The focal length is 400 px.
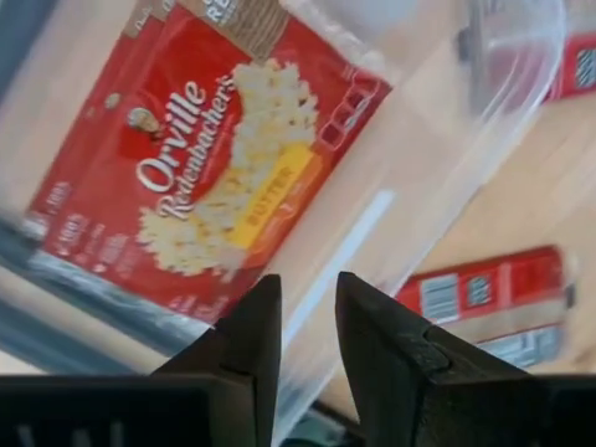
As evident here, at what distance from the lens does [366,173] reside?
288mm

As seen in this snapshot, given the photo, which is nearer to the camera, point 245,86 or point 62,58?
point 245,86

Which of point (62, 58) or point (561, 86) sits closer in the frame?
point (62, 58)

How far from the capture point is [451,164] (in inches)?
11.70

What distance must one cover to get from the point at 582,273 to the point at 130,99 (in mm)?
362

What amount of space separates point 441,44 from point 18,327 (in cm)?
34.9

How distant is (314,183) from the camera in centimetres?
18.0

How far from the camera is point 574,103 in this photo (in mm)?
302

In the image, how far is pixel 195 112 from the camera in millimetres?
161

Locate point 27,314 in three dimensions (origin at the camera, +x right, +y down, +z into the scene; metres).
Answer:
(-0.192, 0.065, 0.271)

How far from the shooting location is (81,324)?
28.0 cm

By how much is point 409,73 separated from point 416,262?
0.136 meters

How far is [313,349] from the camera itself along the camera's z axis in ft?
1.039

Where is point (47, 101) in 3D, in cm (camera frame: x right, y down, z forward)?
(-15.6, -7.7, 24.1)

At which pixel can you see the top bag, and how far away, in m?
(206,162), 0.167 m

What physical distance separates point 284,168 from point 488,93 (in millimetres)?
191

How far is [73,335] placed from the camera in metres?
0.281

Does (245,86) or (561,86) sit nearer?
(245,86)
